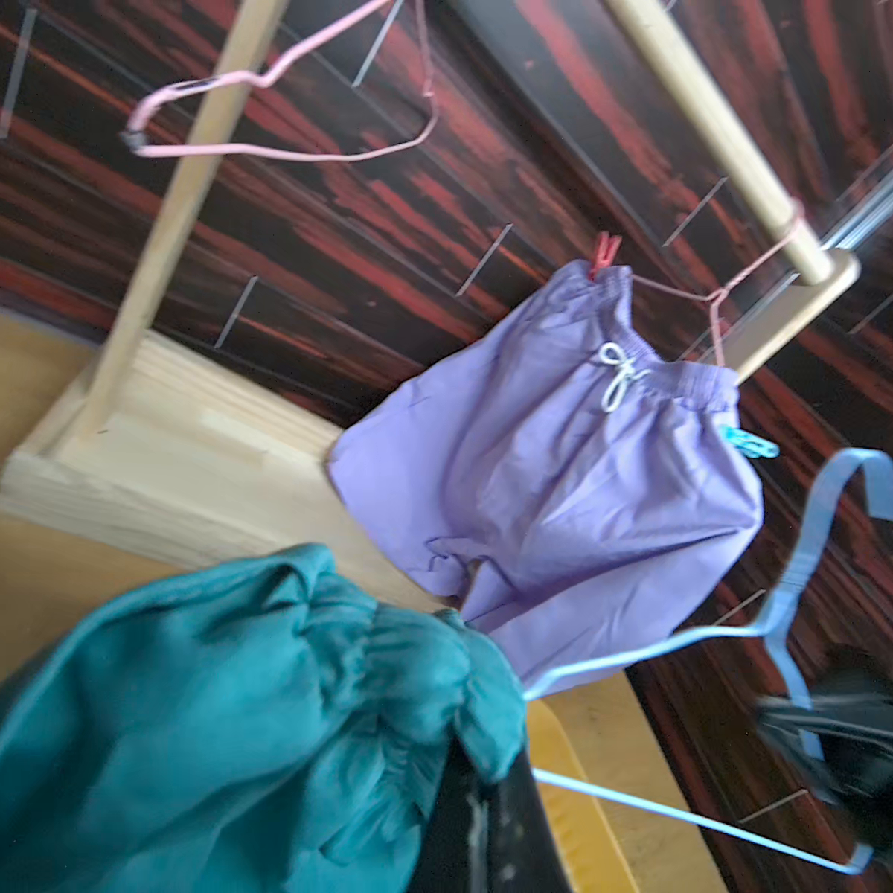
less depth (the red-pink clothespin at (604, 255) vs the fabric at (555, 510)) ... fabric
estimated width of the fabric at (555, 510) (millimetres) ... 412
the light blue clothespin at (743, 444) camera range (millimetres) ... 447
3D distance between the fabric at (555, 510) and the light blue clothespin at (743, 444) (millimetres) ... 179
